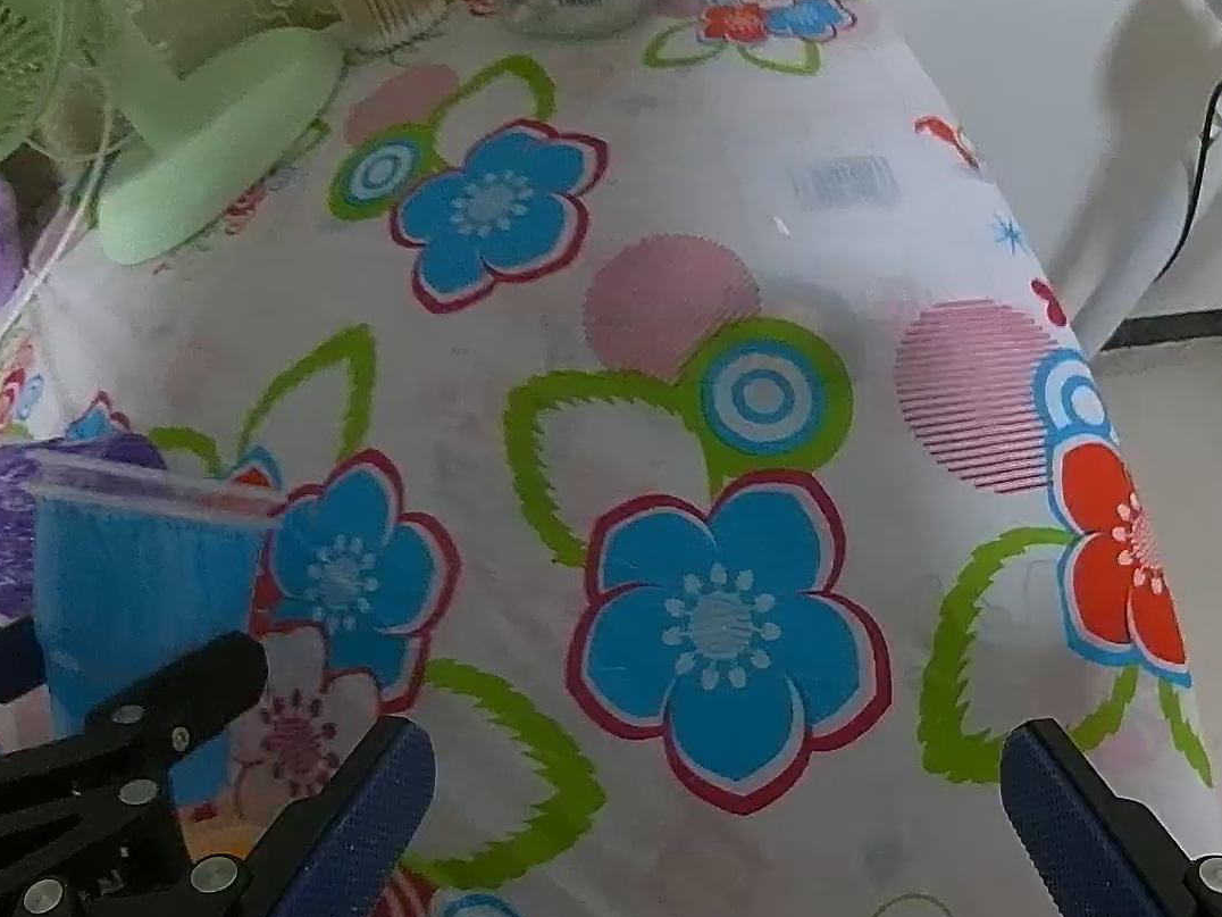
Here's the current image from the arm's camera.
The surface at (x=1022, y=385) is 0 cm above the table.
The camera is 18 cm above the table.
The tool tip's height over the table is 4 cm.
